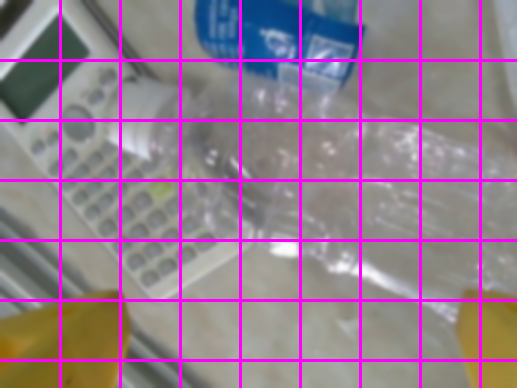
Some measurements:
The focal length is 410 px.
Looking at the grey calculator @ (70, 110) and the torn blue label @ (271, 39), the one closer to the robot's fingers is the torn blue label.
